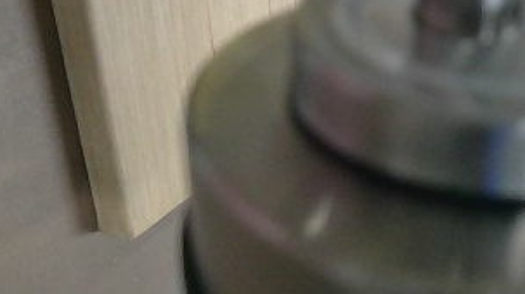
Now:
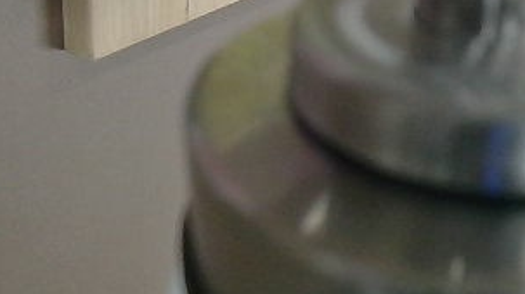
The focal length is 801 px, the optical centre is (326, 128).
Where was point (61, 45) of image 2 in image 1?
[95, 227]
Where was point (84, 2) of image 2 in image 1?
[114, 180]
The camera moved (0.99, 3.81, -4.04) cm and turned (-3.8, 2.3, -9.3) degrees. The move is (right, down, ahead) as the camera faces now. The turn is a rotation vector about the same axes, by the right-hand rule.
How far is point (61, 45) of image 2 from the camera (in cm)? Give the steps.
In image 1: (95, 227)
Lens distortion: small
Without the rotation = (95, 227) rotated by (3.8, -2.3, 9.3) degrees = (52, 133)
Disparity in y = 133 - 45 = 88 px
Pixels from centre = 133 - 128 = 5 px
Depth = (focal length · move down - pixels from centre · move ahead) / disparity = (801 · 3.81 - 5 · (-4.04)) / 88 = (3051.81 - (-20.2)) / 88 = 3072.01 / 88 = 34.9 cm
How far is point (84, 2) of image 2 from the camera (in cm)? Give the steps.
In image 1: (114, 180)
Lens distortion: small
Without the rotation = (114, 180) rotated by (3.8, -2.3, 9.3) degrees = (78, 89)
Disparity in y = 89 - 2 = 87 px
Pixels from centre = 89 - 128 = -39 px
Depth = (focal length · move down - pixels from centre · move ahead) / disparity = (801 · 3.81 - (-39) · (-4.04)) / 87 = (3051.81 - 157.56) / 87 = 2894.25 / 87 = 33.3 cm
